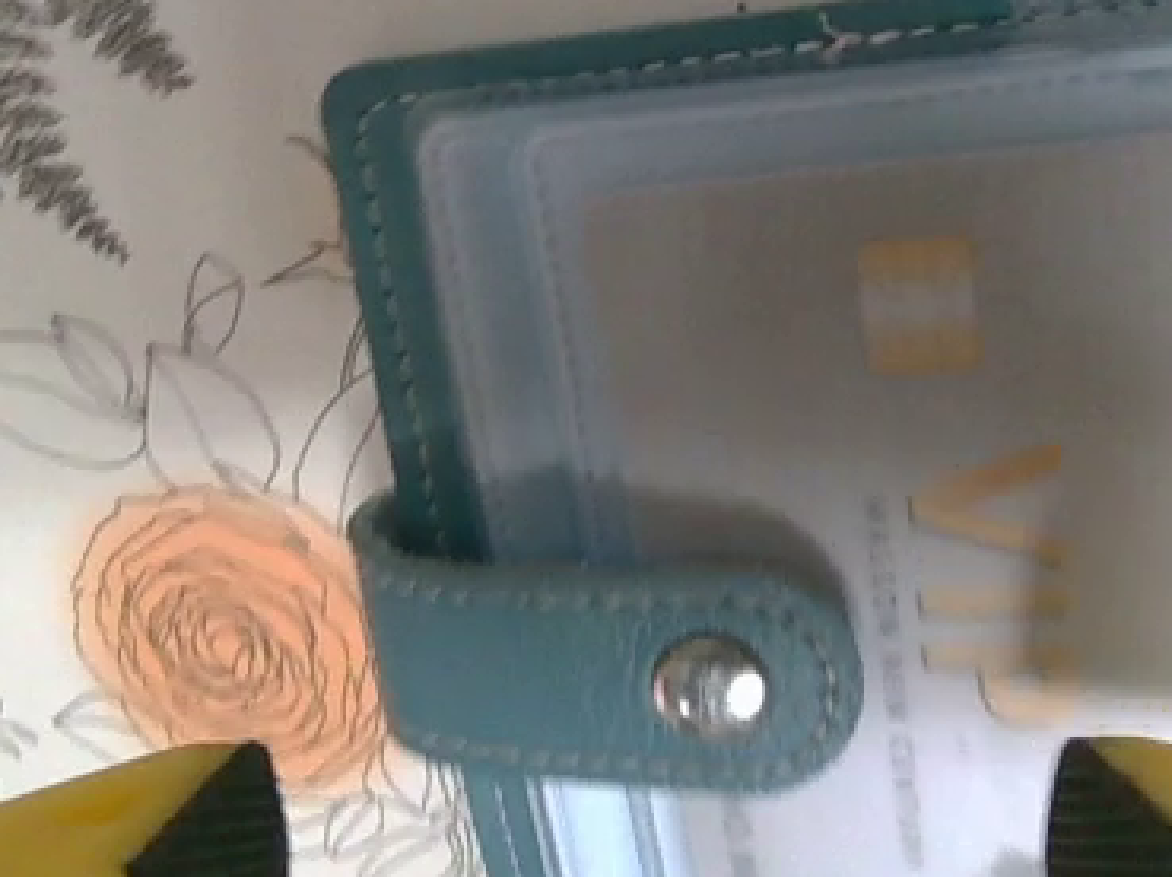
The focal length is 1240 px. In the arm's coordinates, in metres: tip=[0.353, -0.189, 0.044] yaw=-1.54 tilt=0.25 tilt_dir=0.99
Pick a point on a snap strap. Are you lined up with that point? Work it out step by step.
Snap strap: at (614, 678)
Going straight down, the gripper lands at: (689, 713)
Gap right in the image ≈ -0.006 m
Gap up in the image ≈ 0.003 m
Image right, in the arm's axes = (cos(yaw), sin(yaw)) = (cos(-1.54), sin(-1.54)) = (0.031, -1.000)
Image up, in the arm's axes = (-sin(yaw), cos(yaw)) = (1.000, 0.031)
Move = gap right · image right + gap up · image up = -0.006 · (0.031, -1.000) + 0.003 · (1.000, 0.031) = (0.003, 0.006) m
New position = tip + move = (0.353, -0.189) + (0.003, 0.006) = (0.356, -0.183) m
Distance to move = √(0.003² + 0.006²) = 0.007 m
Lined up (within 0.02 m)? 0.007 < 0.02, so yes
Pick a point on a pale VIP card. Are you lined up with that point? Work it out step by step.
Pale VIP card: at (1011, 468)
Going straight down, the gripper lands at: (689, 713)
Gap right in the image ≈ 0.026 m
Gap up in the image ≈ 0.022 m
Image right, in the arm's axes = (cos(yaw), sin(yaw)) = (cos(-1.54), sin(-1.54)) = (0.031, -1.000)
Image up, in the arm's axes = (-sin(yaw), cos(yaw)) = (1.000, 0.031)
Move = gap right · image right + gap up · image up = 0.026 · (0.031, -1.000) + 0.022 · (1.000, 0.031) = (0.023, -0.025) m
New position = tip + move = (0.353, -0.189) + (0.023, -0.025) = (0.376, -0.214) m
Distance to move = √(0.023² + (-0.025)²) = 0.034 m
Lined up (within 0.02 m)? 0.034 ≥ 0.02, so no
